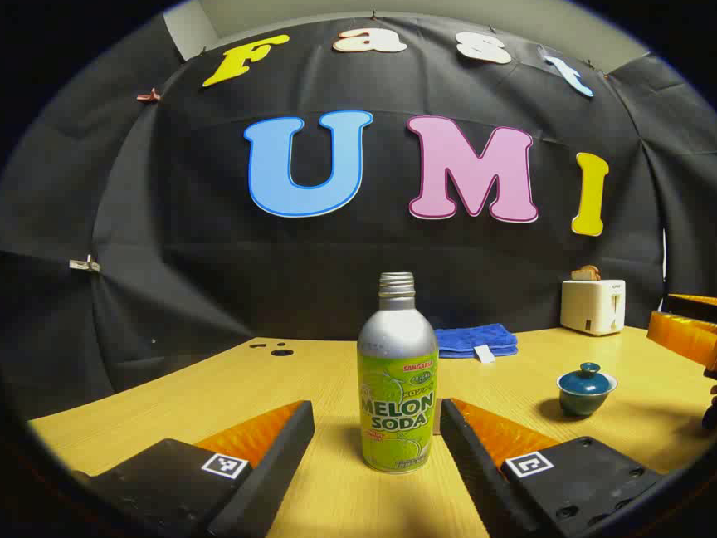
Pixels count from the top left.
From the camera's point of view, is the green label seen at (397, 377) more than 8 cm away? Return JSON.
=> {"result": true}
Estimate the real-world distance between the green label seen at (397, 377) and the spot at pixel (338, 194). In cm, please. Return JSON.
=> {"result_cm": 47.8}
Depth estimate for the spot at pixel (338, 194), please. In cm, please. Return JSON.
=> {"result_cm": 56.0}
